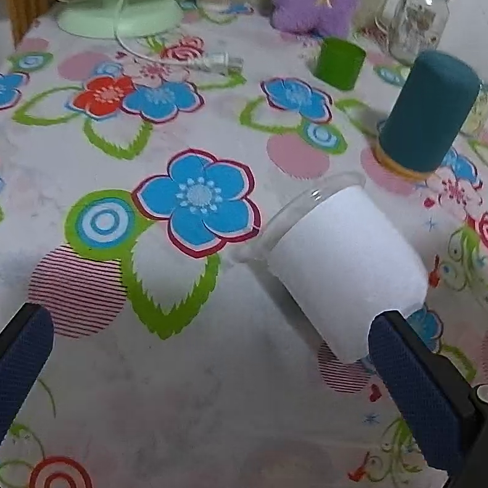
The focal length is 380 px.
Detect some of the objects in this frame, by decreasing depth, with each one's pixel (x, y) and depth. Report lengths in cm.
green cap: [340, 62]; 37.5 cm
dark teal cylinder: [440, 90]; 24.2 cm
white plastic cup: [345, 264]; 16.3 cm

